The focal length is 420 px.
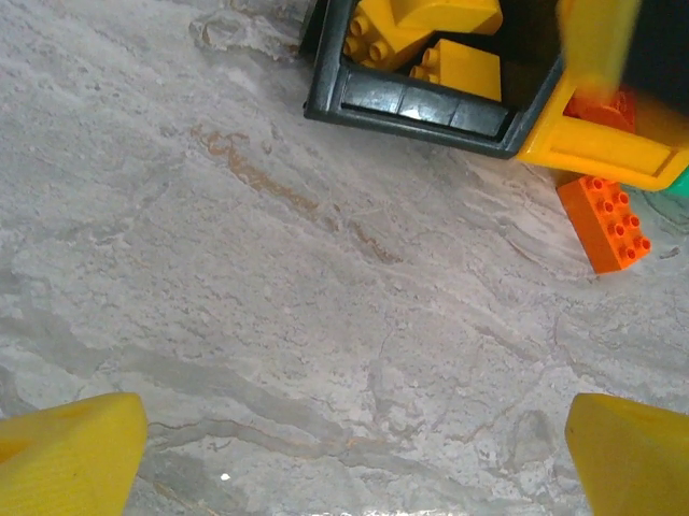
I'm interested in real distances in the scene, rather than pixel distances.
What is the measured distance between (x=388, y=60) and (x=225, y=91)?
86mm

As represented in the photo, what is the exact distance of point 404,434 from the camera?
21.3 cm

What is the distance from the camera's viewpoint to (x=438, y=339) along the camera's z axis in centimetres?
23.0

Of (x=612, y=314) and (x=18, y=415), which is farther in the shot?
(x=612, y=314)

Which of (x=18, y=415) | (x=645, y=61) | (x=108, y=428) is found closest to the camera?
(x=108, y=428)

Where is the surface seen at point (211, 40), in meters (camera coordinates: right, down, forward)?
(-0.072, -0.113, 0.217)

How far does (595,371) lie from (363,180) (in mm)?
188

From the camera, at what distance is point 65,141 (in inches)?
7.30

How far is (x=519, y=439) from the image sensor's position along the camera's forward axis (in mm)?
235

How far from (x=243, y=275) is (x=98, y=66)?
0.392 ft

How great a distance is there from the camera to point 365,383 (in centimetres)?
21.1

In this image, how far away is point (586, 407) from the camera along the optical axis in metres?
0.086

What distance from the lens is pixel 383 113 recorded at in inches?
8.01

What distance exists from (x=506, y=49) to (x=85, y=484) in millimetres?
267

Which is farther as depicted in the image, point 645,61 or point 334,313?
point 334,313

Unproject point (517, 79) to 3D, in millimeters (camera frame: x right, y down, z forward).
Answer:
(90, -97, 226)

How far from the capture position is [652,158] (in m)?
0.255
